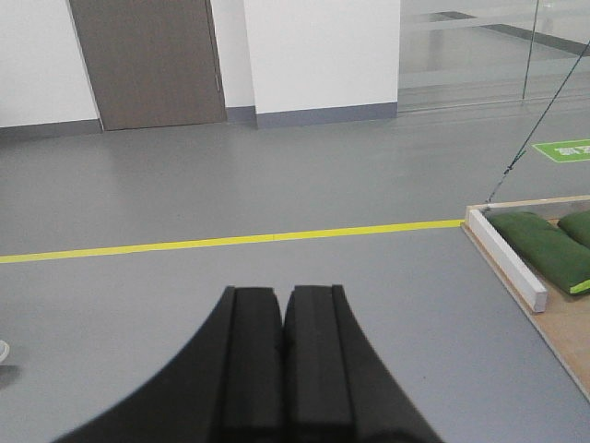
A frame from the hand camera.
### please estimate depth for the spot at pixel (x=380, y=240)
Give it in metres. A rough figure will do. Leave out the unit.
1.70

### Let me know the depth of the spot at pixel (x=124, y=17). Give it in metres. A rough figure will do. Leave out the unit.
2.93

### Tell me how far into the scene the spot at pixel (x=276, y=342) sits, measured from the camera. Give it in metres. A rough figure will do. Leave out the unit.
0.11

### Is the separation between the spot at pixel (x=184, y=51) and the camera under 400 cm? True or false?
true

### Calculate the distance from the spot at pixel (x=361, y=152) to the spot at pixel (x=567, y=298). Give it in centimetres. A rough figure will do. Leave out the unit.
136

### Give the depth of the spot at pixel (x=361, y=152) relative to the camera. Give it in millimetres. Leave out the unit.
2503

